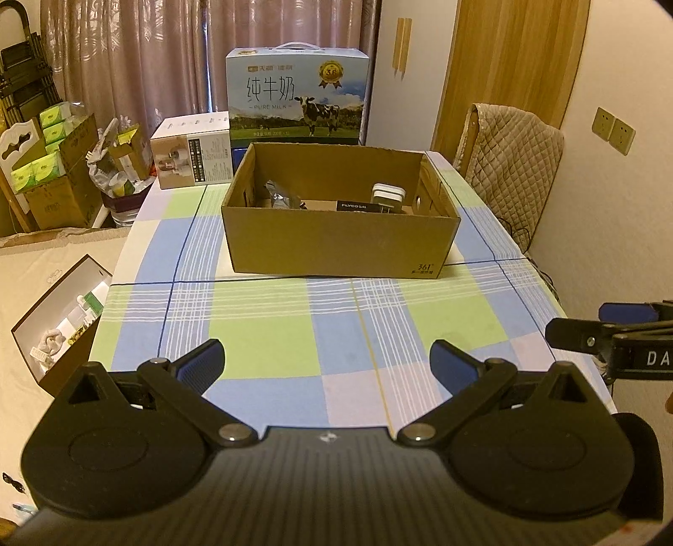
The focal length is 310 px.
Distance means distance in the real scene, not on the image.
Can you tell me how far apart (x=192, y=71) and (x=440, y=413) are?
1733 mm

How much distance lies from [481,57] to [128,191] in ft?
4.230

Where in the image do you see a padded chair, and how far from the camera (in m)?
(513, 160), 0.836 m

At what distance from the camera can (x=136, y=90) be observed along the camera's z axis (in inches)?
50.08

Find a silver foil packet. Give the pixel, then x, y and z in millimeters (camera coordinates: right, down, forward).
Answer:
[279,195], at (-81, -119, 509)

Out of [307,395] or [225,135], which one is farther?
[225,135]

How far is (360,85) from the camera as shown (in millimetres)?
541

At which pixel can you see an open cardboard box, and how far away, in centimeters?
[336,243], 44.4 centimeters

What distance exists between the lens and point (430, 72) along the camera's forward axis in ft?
2.604

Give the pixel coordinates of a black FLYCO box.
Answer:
(357, 206)

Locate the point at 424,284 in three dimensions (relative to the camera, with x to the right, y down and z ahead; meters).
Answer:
(0.158, 0.029, 0.501)

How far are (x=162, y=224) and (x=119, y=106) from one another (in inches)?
53.25

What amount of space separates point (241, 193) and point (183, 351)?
260 mm

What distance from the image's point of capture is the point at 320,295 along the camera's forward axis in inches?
18.67

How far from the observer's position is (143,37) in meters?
1.056

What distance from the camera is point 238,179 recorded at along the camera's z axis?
0.463m

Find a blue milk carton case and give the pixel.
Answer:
(296, 97)

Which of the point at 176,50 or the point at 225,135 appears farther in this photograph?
the point at 176,50

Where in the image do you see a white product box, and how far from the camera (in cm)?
[192, 155], 60.3 cm

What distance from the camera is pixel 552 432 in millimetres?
49

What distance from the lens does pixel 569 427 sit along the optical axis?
0.049 m

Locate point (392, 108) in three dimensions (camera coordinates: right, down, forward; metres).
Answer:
(0.266, -0.658, 1.175)

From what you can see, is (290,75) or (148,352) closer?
(148,352)
